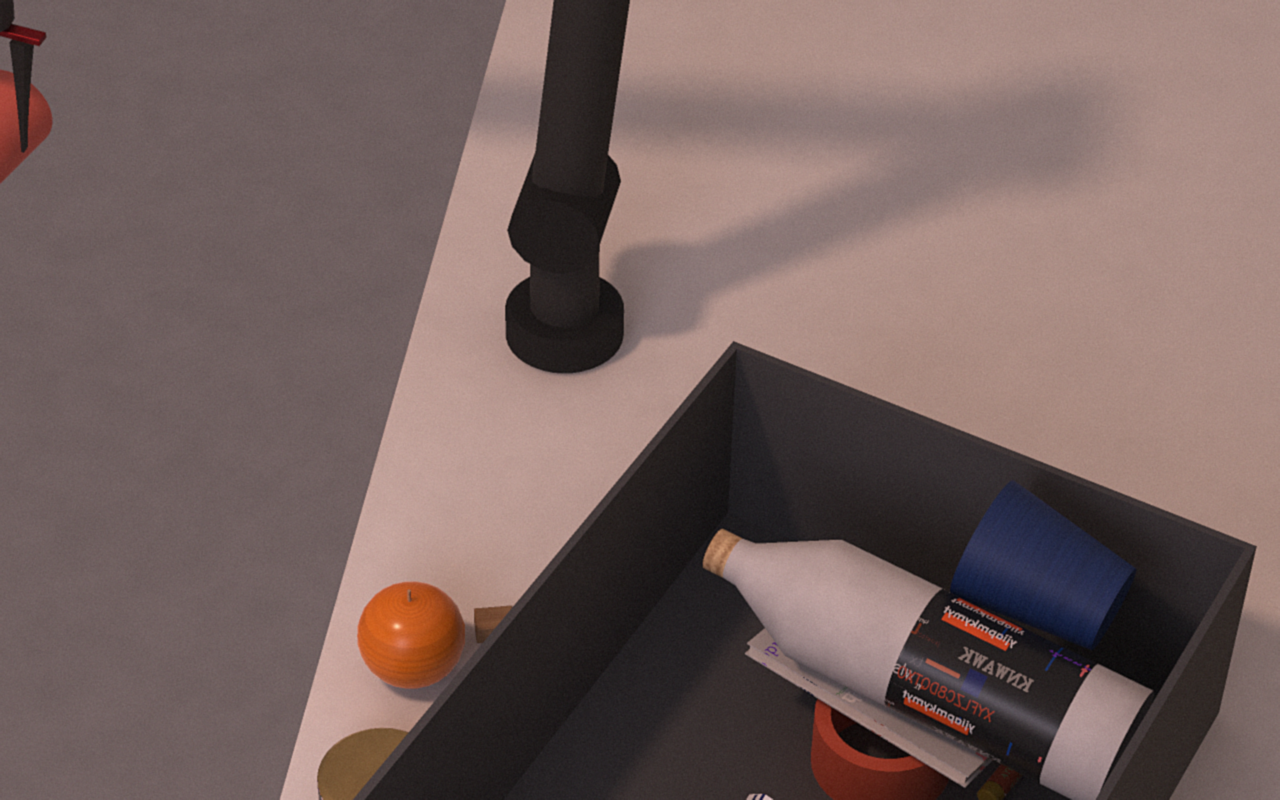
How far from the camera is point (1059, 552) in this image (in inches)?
78.62

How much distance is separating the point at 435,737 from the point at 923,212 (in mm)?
814

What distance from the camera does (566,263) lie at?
2.311m

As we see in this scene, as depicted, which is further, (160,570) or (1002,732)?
(160,570)

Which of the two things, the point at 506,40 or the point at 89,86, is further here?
the point at 89,86

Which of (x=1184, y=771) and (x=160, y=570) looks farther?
(x=160, y=570)

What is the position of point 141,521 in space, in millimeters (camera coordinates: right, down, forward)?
(-580, 141, 3503)

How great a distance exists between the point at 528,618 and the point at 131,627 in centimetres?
148.6

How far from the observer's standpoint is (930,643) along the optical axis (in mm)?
1984

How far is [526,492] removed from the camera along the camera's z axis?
2.288 m

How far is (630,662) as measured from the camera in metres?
2.160

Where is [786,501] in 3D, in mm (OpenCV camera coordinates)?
(108, 75, 2230)

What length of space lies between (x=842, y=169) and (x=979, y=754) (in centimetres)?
71.0

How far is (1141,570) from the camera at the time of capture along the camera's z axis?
2.084 metres

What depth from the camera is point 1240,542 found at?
202.5 centimetres

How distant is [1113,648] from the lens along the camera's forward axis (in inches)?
84.48

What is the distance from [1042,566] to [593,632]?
323 millimetres
